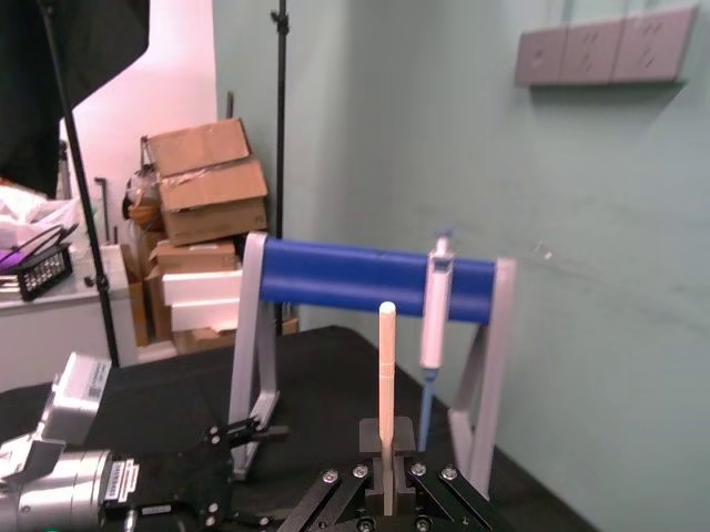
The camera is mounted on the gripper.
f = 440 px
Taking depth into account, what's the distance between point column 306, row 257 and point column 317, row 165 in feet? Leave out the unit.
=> 3.6
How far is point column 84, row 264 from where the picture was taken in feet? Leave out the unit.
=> 4.1
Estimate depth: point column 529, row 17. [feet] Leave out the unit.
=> 2.6
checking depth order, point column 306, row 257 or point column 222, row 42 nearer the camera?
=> point column 306, row 257
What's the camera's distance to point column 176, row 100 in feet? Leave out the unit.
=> 7.6
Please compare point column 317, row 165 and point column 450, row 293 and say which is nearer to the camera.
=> point column 450, row 293
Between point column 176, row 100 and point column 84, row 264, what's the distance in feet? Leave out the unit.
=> 4.7
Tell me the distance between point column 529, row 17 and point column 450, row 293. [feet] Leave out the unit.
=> 2.0
